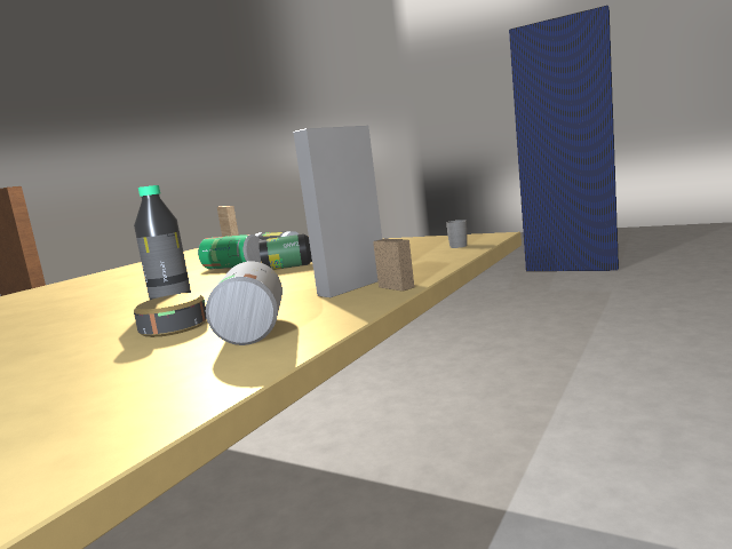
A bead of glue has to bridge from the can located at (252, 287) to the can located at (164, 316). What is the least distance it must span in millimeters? 33
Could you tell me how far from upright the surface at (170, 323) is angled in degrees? 0
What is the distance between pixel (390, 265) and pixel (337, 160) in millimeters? 160
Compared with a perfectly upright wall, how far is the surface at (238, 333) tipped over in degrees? 0
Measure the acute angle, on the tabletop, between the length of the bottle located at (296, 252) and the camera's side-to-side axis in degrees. 7
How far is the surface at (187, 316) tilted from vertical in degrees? 0
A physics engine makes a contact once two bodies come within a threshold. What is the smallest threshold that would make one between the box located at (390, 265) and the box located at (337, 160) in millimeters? 28
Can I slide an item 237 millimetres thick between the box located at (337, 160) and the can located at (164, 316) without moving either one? No
